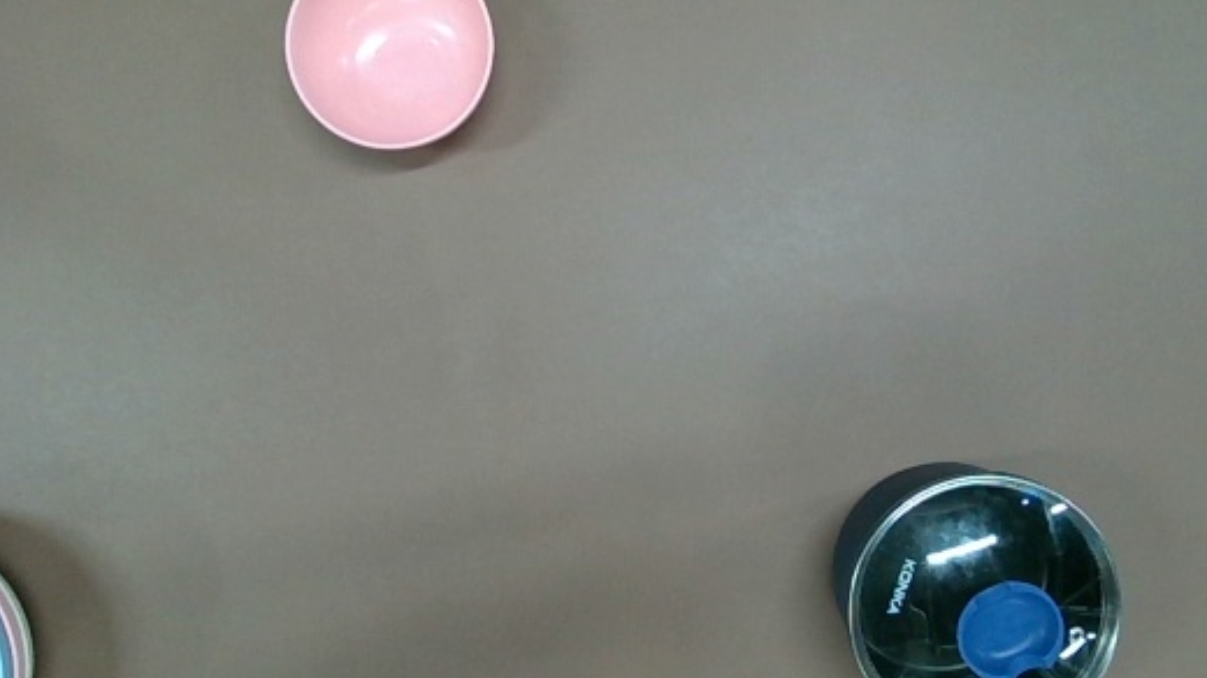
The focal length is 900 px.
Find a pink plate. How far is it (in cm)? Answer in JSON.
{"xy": [391, 40], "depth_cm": 62.5}
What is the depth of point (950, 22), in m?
0.629
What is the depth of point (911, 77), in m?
0.632
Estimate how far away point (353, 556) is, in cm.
65.3
